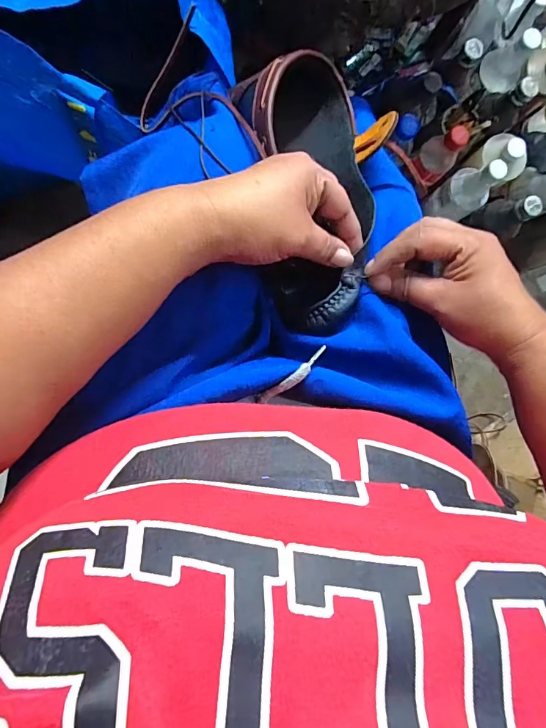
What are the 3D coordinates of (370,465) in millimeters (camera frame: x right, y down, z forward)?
(49, 51, 215)

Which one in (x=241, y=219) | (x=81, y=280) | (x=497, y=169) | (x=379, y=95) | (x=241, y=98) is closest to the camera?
(x=81, y=280)

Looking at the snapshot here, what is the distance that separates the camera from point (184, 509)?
0.148 meters

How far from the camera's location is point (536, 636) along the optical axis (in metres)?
0.136

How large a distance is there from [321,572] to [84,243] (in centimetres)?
18.3

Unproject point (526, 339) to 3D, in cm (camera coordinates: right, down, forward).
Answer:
(16.7, -1.6, 28.2)

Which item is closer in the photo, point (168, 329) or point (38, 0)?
point (168, 329)

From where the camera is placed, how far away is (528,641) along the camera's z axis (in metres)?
0.135

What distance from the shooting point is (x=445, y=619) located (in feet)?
0.444

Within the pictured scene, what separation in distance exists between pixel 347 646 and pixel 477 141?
78.6cm

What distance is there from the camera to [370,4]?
0.500 meters

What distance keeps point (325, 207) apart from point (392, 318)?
94mm

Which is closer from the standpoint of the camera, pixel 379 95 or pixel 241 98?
pixel 241 98

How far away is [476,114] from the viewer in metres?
0.677

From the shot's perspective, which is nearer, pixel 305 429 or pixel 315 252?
pixel 305 429

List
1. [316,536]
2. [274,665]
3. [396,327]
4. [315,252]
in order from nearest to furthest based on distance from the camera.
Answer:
[274,665], [316,536], [315,252], [396,327]

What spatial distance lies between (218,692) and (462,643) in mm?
75

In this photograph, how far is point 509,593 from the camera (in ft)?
0.473

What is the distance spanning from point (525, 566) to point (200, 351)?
227mm

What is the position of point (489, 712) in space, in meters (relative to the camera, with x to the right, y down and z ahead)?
(0.063, 0.100, 0.124)

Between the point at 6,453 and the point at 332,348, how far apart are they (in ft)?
0.713

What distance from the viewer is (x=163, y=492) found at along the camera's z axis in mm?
157

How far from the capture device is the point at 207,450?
8.25 inches
